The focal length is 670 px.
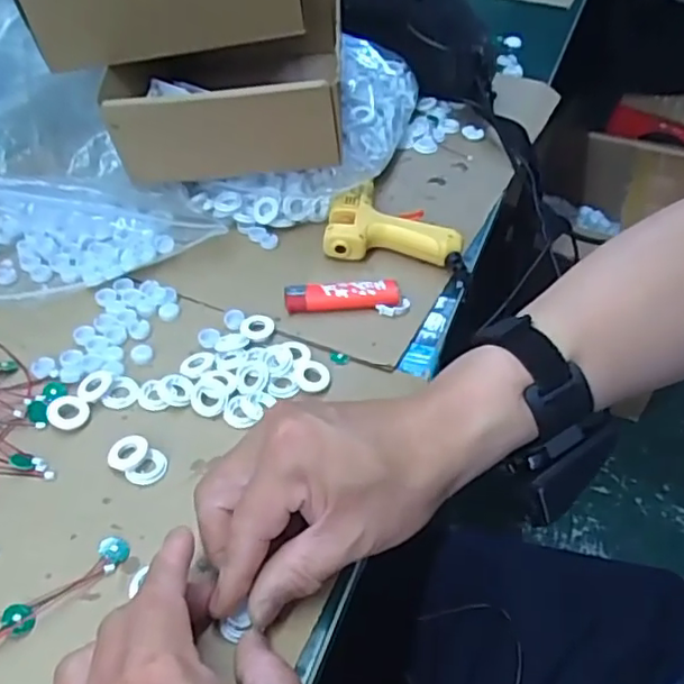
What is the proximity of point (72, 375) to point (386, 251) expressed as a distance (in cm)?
24.8

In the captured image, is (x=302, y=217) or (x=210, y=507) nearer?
(x=210, y=507)

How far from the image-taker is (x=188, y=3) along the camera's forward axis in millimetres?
513

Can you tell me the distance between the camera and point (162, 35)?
0.531 m

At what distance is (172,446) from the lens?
0.396 metres

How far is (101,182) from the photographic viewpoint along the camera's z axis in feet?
1.824

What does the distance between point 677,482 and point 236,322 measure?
3.572 feet

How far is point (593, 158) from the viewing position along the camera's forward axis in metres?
1.436

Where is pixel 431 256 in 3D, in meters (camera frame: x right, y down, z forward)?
(0.069, -0.064, 0.514)

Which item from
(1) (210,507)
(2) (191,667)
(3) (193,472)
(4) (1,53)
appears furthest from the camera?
(4) (1,53)

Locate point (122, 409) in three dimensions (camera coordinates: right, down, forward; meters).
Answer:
(-0.134, 0.042, 0.413)

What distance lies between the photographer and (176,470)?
38.6 cm

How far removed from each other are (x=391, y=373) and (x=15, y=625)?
25.0 cm

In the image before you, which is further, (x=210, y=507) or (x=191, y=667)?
(x=210, y=507)

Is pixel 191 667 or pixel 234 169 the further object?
pixel 234 169

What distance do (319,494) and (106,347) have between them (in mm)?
213

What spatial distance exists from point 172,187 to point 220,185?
0.129 feet

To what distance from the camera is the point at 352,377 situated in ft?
1.431

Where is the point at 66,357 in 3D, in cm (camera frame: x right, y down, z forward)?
(-17.6, 1.1, 43.5)

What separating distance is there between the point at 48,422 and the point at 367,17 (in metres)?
0.494

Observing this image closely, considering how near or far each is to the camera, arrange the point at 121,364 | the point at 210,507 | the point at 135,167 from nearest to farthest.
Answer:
the point at 210,507 < the point at 121,364 < the point at 135,167

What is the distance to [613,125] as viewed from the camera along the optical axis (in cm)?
148.9

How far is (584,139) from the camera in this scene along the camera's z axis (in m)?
1.399
